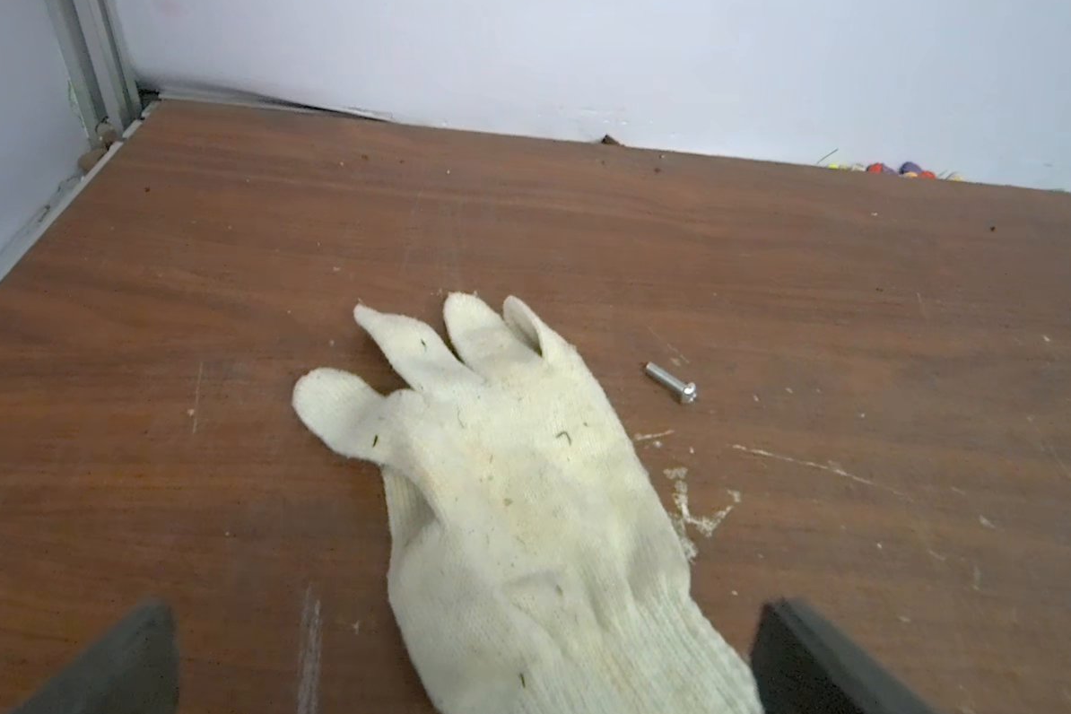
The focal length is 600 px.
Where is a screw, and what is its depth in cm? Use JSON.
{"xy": [658, 373], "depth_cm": 27.5}
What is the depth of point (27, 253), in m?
0.305
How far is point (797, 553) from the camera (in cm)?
22.1
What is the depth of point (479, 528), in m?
0.198
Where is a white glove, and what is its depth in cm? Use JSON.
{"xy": [569, 653], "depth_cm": 18.3}
